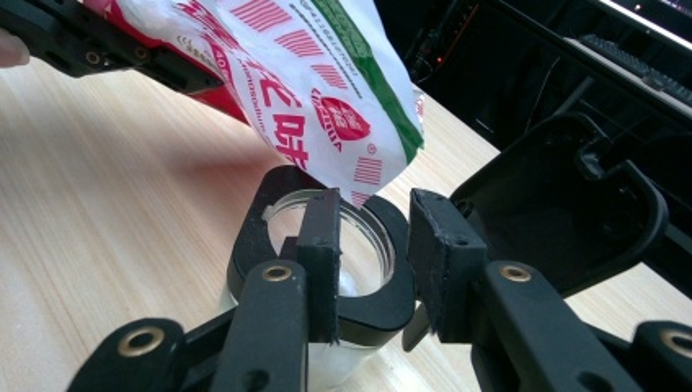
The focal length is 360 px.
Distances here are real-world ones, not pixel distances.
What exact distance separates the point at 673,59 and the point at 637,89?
0.557m

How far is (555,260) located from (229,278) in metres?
0.109

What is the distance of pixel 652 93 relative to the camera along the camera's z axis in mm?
930

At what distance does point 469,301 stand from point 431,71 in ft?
6.734

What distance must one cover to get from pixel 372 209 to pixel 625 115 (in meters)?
1.774

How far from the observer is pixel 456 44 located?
1850mm

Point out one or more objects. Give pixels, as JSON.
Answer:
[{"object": "black-lidded clear jar", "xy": [372, 316]}]

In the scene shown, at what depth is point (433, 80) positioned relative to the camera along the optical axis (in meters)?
1.958

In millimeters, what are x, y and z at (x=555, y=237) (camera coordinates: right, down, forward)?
(69, 14, 115)

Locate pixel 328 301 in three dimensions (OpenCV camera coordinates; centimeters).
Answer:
(-0.4, 2.3, 7.7)

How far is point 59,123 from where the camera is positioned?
23.6 centimetres

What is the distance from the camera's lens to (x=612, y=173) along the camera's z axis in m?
0.107

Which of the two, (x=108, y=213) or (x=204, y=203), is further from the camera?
(x=204, y=203)

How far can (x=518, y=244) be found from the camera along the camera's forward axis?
0.128 metres

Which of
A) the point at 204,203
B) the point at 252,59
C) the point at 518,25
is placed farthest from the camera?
the point at 518,25

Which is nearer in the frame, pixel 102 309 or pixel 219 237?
pixel 102 309

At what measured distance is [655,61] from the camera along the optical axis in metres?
1.300

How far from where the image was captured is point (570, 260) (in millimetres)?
107
